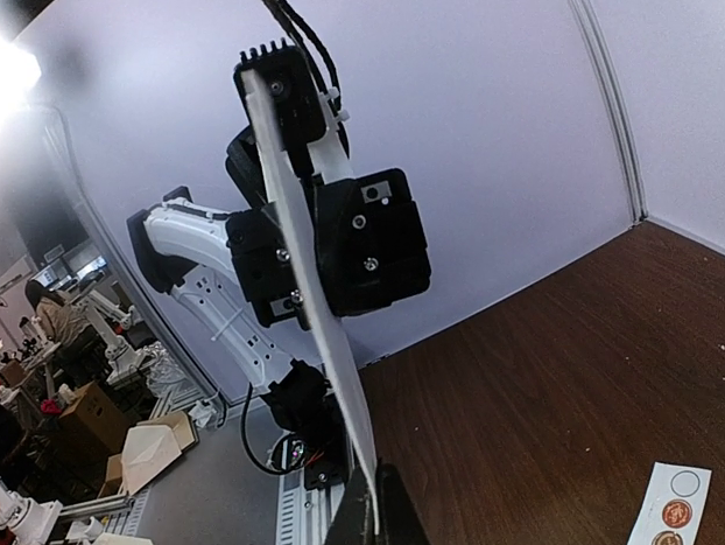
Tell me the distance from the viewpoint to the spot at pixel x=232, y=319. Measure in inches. 19.9in
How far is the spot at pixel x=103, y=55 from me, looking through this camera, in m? 0.519m
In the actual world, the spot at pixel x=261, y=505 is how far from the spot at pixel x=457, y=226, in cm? 57.8cm
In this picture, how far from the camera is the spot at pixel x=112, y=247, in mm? 646mm
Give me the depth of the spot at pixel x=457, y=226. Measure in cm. 70.8cm
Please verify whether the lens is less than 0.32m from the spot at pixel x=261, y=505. no
